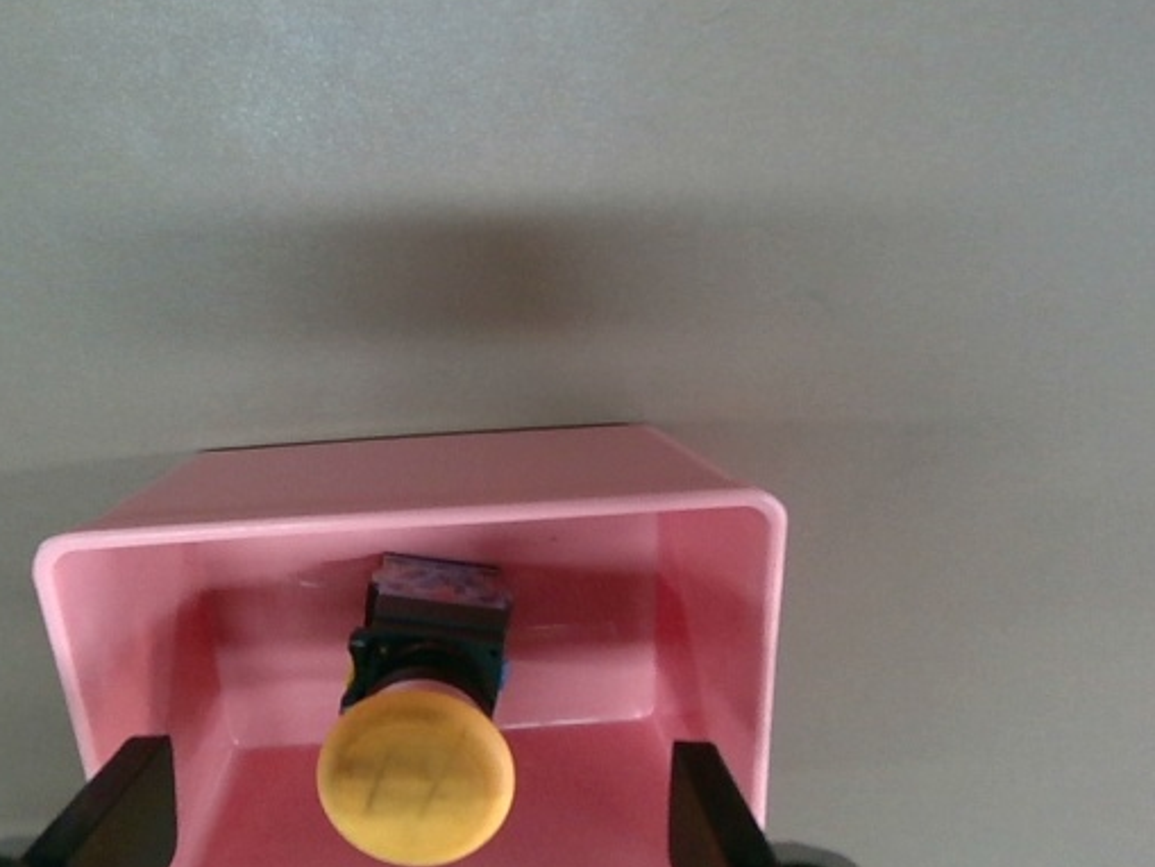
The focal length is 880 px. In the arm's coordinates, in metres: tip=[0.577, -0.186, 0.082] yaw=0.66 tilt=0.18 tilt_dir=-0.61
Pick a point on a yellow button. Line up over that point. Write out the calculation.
Yellow button: pixel (418, 770)
Where the gripper would land: (431, 753)
Offset right in the picture ≈ -0.002 m
Offset up in the picture ≈ -0.003 m
Picture right, in the arm's axes = (cos(yaw), sin(yaw)) = (cos(0.66), sin(0.66)) = (0.790, 0.613)
Picture up, in the arm's axes = (-sin(yaw), cos(yaw)) = (-0.613, 0.790)
Move = offset right · picture right + offset up · picture up = -0.002 · (0.790, 0.613) + (-0.003) · (-0.613, 0.790) = (0.000, -0.004) m
Goal = tip + move = (0.577, -0.186) + (0.000, -0.004) = (0.577, -0.190) m
Distance to move = √(0.000² + (-0.004)²) = 0.004 m
Lined up before the move (within 0.02 m)? 0.004 < 0.02, so yes
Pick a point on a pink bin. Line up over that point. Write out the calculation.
Pink bin: pixel (749, 625)
Where the gripper would land: (431, 753)
Offset right in the picture ≈ 0.068 m
Offset up in the picture ≈ 0.014 m
Picture right, in the arm's axes = (cos(yaw), sin(yaw)) = (cos(0.66), sin(0.66)) = (0.790, 0.613)
Picture up, in the arm's axes = (-sin(yaw), cos(yaw)) = (-0.613, 0.790)
Move = offset right · picture right + offset up · picture up = 0.068 · (0.790, 0.613) + 0.014 · (-0.613, 0.790) = (0.045, 0.053) m
Goal = tip + move = (0.577, -0.186) + (0.045, 0.053) = (0.622, -0.133) m
Distance to move = √(0.045² + 0.053²) = 0.070 m
Lined up before the move (within 0.02 m)? 0.070 ≥ 0.02, so no
